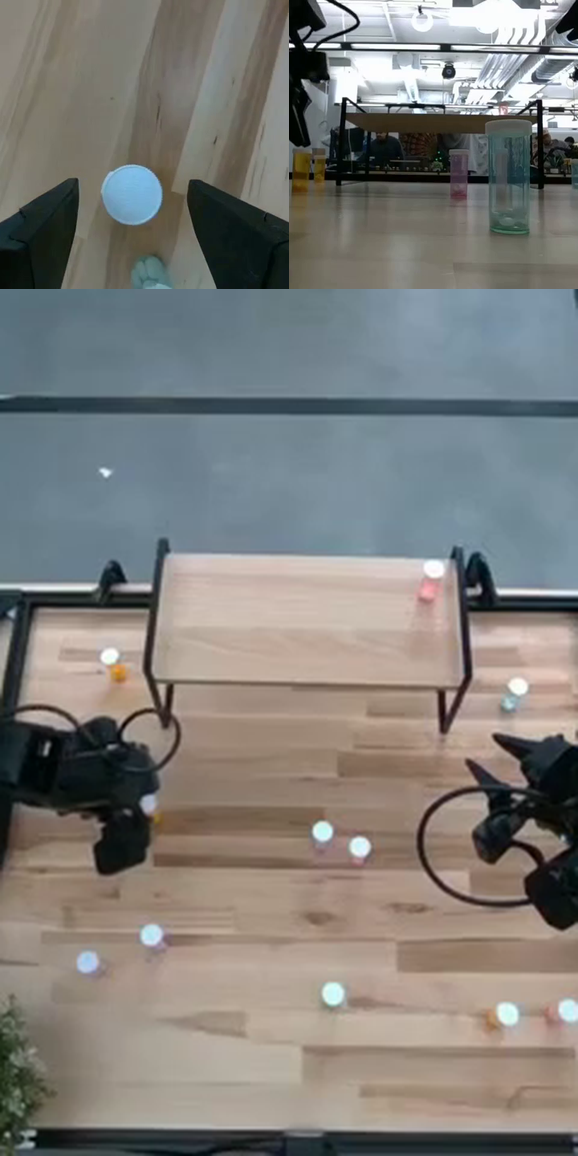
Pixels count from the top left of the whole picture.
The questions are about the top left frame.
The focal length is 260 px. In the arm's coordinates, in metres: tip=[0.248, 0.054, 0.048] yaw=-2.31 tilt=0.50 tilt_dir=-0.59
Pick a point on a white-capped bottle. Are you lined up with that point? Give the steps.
White-capped bottle: pixel (131, 193)
Spot straight below the gripper: (139, 191)
Offset right in the picture: about -0.003 m
Offset up in the picture: about -0.001 m
Picture right, in the arm's axes = (cos(yaw), sin(yaw)) = (cos(-2.31), sin(-2.31)) = (-0.674, -0.739)
Picture up, in the arm's axes = (-sin(yaw), cos(yaw)) = (0.739, -0.674)
Move = offset right * picture right + offset up * picture up = -0.003 * (-0.674, -0.739) + (-0.001) * (0.739, -0.674) = (0.001, 0.003) m
Target = tip + move = (0.248, 0.054) + (0.001, 0.003) = (0.249, 0.057) m
Distance to move = sqrt(0.001^2 + 0.003^2) = 0.003 m
Lined up (within 0.02 m)? 0.003 < 0.02, so yes
